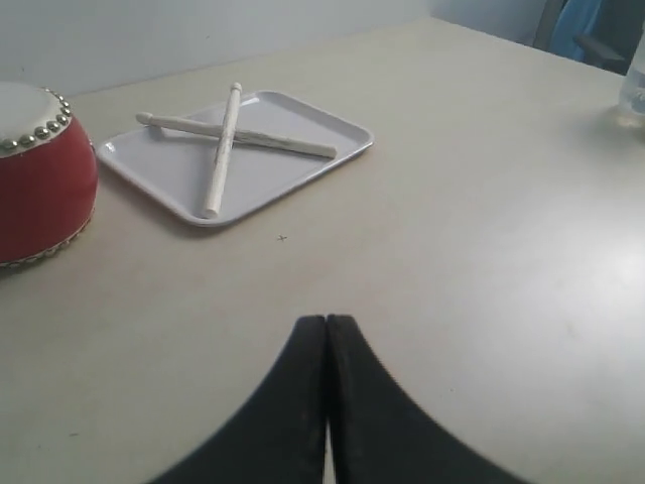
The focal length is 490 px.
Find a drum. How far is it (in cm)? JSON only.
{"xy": [47, 165], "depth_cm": 34.6}
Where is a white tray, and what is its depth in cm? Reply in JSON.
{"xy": [164, 161], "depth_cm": 50.9}
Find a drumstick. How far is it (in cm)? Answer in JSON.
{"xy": [162, 121], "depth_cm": 54.9}
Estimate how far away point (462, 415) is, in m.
0.301
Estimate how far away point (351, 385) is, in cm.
8.4
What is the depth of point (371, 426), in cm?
7.2
